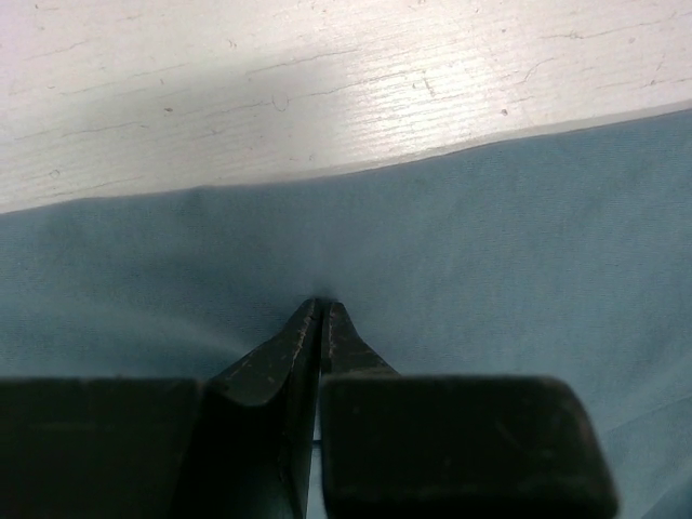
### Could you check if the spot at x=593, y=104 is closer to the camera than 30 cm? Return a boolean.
true

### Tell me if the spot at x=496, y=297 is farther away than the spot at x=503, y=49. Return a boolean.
true

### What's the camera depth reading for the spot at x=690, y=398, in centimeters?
17.3

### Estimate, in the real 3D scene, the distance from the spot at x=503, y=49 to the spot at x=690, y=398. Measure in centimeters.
16.0

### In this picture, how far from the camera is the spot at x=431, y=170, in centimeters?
13.9

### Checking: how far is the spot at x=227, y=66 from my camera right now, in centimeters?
12.7

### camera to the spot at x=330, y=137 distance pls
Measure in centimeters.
13.5

